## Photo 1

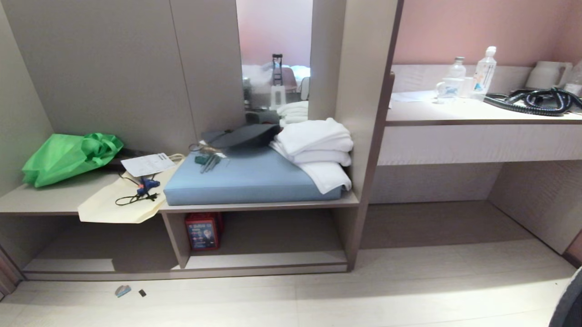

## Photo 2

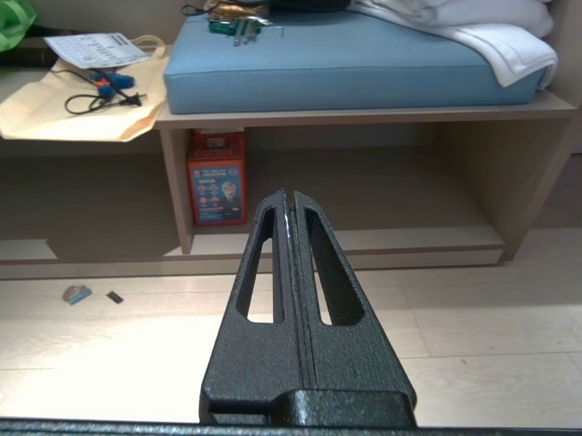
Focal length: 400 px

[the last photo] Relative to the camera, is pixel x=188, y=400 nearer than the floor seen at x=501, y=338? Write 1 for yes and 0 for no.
1
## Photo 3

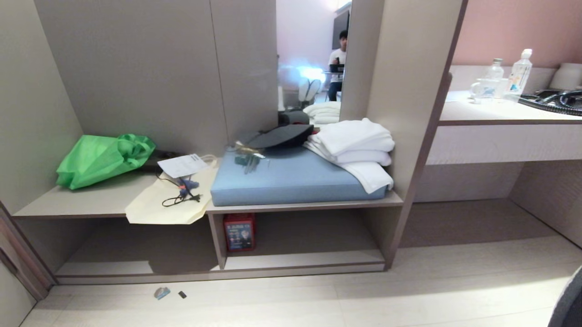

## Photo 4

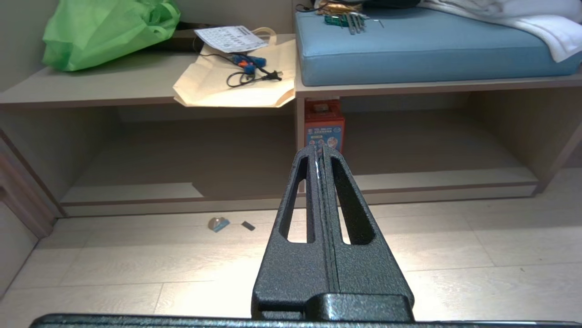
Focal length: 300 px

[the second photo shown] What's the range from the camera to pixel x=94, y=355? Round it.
about 31in
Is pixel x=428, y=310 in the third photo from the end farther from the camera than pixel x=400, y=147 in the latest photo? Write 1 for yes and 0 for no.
0
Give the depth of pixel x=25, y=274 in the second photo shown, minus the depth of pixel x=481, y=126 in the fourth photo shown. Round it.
-12in
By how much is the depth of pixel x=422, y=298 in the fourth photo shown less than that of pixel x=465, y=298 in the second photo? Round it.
9in
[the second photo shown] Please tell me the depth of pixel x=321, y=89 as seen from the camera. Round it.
about 29in
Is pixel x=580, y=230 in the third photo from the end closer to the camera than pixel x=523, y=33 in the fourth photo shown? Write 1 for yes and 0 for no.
0
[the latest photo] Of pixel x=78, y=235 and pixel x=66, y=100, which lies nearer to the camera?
pixel x=66, y=100
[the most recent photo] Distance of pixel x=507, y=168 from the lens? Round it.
about 40in
